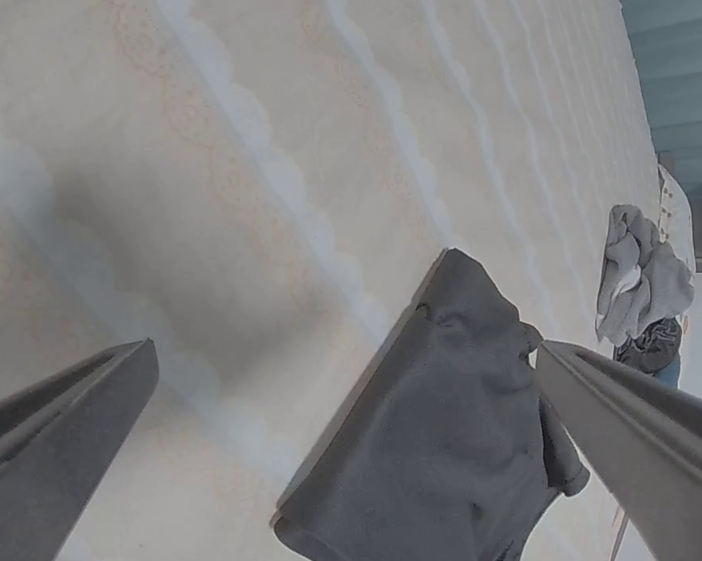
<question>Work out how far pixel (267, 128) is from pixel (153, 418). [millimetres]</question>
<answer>Roughly 113 mm.</answer>
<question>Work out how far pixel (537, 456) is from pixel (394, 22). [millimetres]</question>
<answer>Roughly 346 mm.</answer>
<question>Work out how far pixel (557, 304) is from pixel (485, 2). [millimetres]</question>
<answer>Roughly 299 mm.</answer>
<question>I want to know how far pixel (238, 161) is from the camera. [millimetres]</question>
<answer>Roughly 146 mm.</answer>
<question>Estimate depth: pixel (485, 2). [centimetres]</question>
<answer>About 26.6 cm from the camera.</answer>
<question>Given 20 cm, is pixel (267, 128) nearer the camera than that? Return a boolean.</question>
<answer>True</answer>
